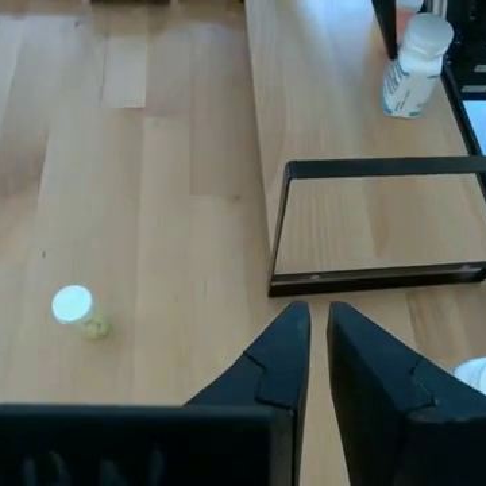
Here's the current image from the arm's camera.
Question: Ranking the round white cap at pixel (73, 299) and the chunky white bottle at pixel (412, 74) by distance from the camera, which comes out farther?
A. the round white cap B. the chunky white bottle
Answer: B. the chunky white bottle

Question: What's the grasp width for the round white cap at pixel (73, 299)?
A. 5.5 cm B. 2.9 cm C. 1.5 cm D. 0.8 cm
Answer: B. 2.9 cm

